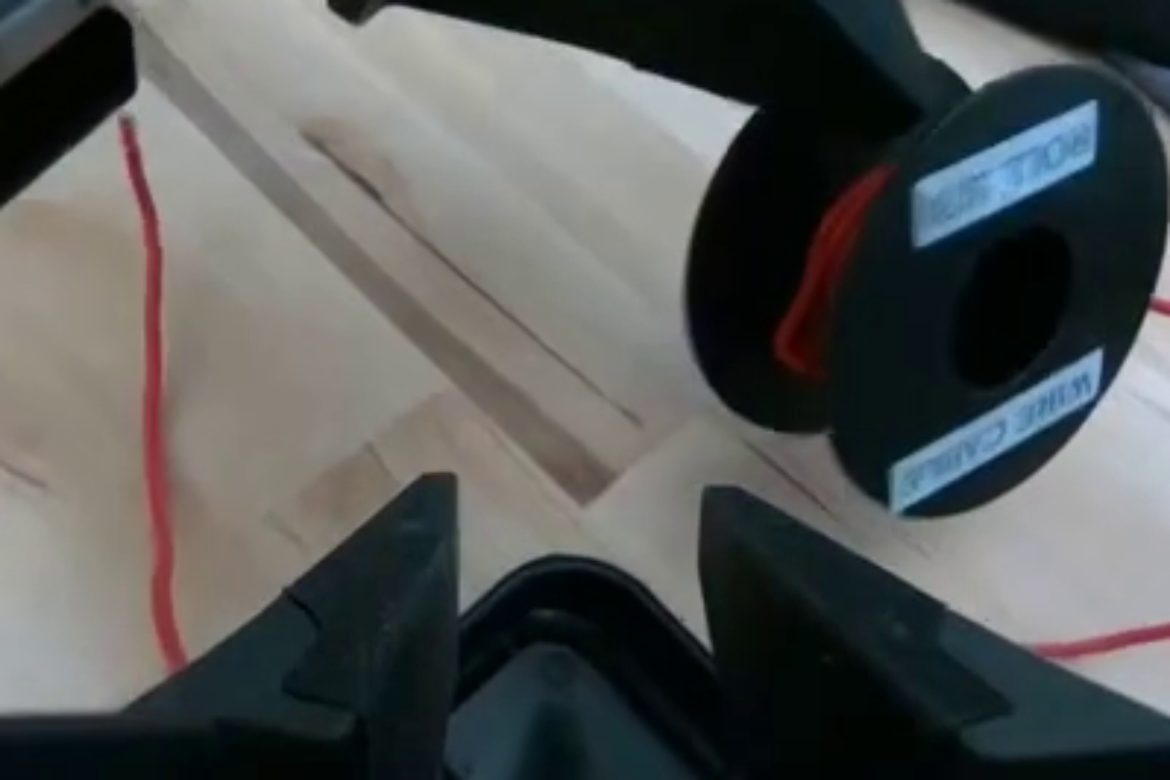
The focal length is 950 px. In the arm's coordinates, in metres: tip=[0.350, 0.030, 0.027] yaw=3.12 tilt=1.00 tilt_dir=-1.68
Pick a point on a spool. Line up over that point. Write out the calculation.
Spool: at (998, 277)
Going straight down, the gripper lands at: (548, 603)
Offset right in the picture: about 0.064 m
Offset up in the picture: about 0.043 m
Picture right, in the arm's axes = (cos(yaw), sin(yaw)) = (cos(3.12), sin(3.12)) = (-1.000, 0.022)
Picture up, in the arm's axes = (-sin(yaw), cos(yaw)) = (-0.022, -1.000)
Move = offset right * picture right + offset up * picture up = 0.064 * (-1.000, 0.022) + 0.043 * (-0.022, -1.000) = (-0.065, -0.042) m
New position = tip + move = (0.350, 0.030) + (-0.065, -0.042) = (0.285, -0.012) m
Length of the move = sqrt((-0.065)^2 + (-0.042)^2) = 0.077 m
Already lined up (within 0.02 m)? 0.077 >= 0.02, so no
